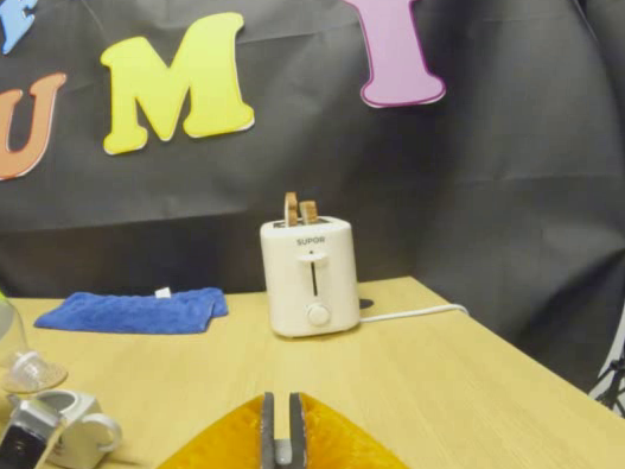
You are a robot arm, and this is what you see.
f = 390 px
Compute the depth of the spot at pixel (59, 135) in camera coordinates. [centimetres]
approximately 82.2 centimetres
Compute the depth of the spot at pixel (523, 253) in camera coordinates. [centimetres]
approximately 71.4 centimetres
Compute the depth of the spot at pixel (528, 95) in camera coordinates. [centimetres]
approximately 66.4 centimetres
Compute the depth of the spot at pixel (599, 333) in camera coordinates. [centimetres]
approximately 69.4 centimetres
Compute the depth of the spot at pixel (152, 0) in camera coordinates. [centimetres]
approximately 77.6 centimetres
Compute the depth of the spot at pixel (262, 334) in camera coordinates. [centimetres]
approximately 55.5 centimetres
